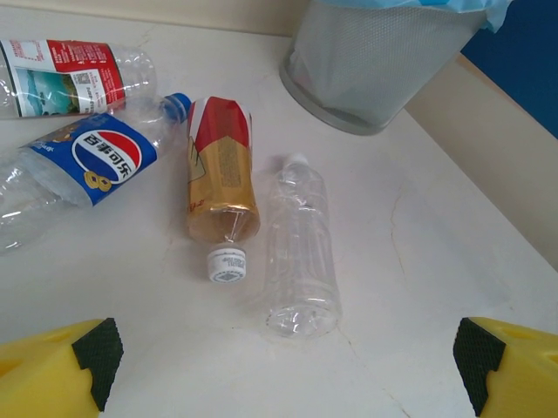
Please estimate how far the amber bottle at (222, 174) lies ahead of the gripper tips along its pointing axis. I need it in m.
0.202 m.
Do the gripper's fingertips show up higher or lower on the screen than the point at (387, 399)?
Higher.
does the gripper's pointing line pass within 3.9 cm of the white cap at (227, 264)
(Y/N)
N.
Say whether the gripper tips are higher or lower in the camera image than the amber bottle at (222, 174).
Lower.
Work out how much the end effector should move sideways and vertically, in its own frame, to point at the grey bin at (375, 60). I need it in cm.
Right by 11.9 cm, up by 5.4 cm.
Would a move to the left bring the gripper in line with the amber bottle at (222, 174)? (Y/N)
Y.
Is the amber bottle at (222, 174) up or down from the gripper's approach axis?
Down.
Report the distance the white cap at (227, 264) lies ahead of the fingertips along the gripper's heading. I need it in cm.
15.0 cm.
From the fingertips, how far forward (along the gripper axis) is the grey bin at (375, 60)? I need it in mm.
411 mm.
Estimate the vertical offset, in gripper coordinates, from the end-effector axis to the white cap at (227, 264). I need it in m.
Down by 0.081 m.
